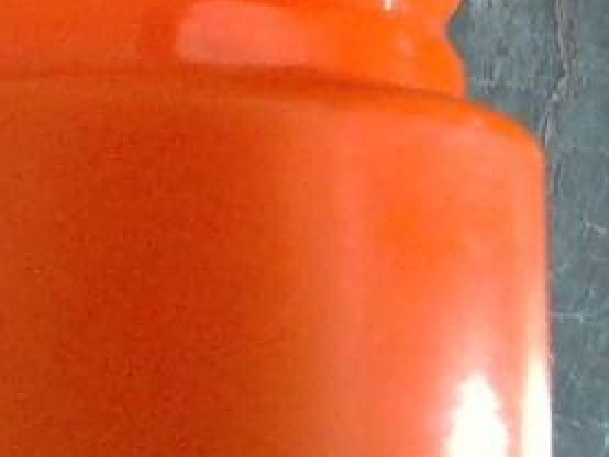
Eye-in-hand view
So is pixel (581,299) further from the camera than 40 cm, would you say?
No
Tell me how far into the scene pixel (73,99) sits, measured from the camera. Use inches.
1.9
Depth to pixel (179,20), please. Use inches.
2.1
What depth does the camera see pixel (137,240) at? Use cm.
4.9
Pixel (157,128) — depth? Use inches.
1.9
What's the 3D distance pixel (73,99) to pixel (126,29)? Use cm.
0.7
